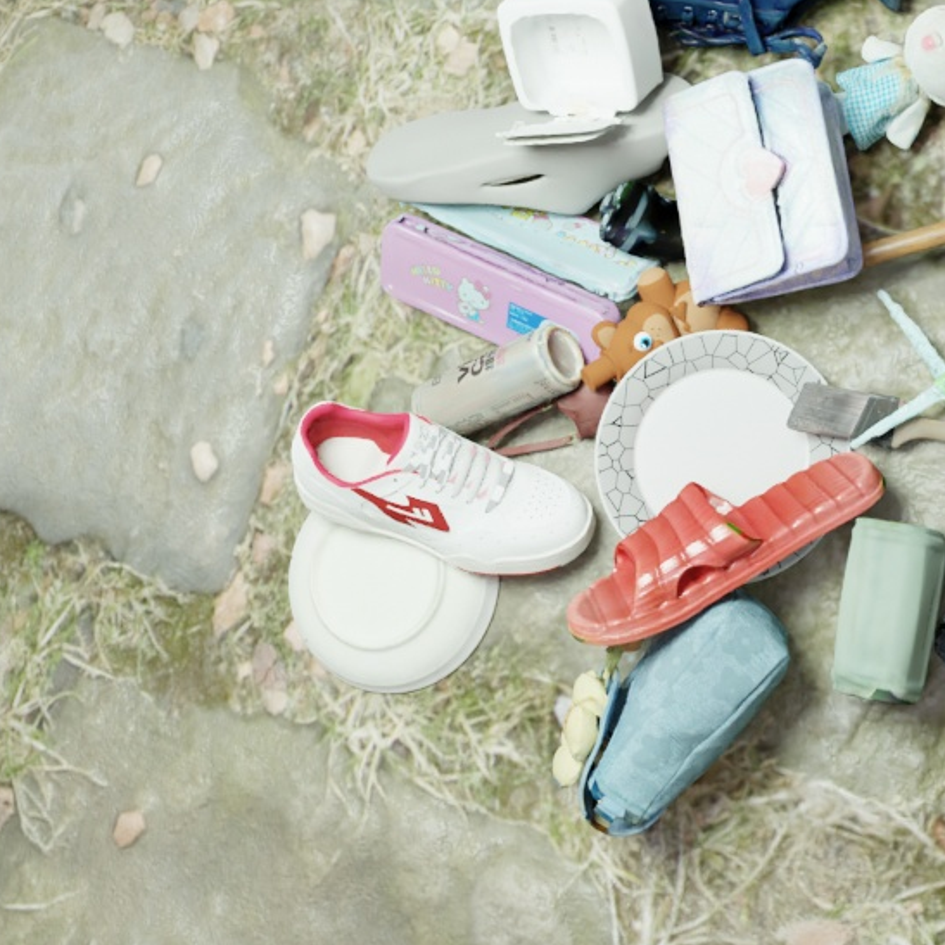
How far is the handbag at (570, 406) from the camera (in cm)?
123.3
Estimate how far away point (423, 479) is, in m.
1.148
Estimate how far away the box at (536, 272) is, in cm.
127.0
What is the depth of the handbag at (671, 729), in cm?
112.7
